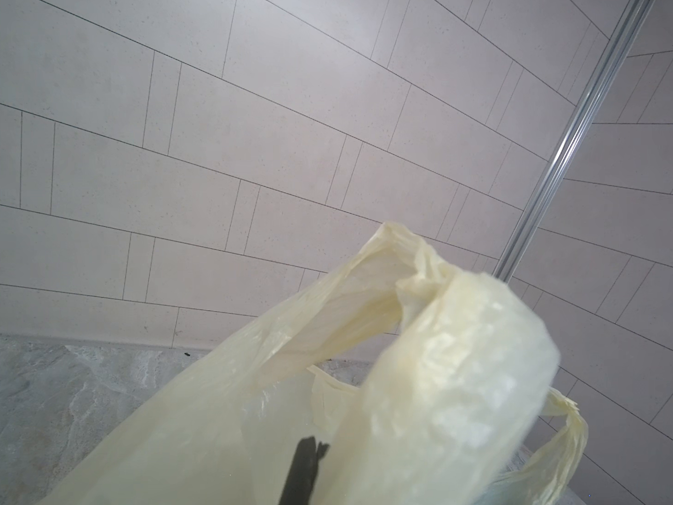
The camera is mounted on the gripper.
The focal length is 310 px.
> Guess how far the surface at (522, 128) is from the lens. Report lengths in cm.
78.1 centimeters
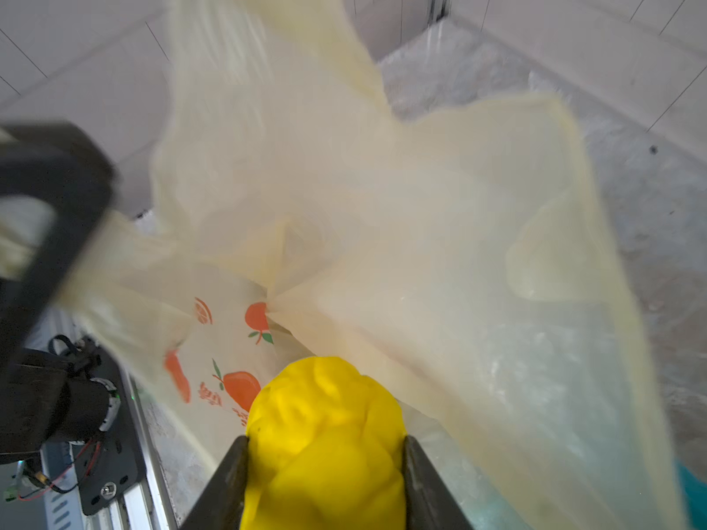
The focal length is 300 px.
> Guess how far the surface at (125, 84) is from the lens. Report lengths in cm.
41.7 centimeters
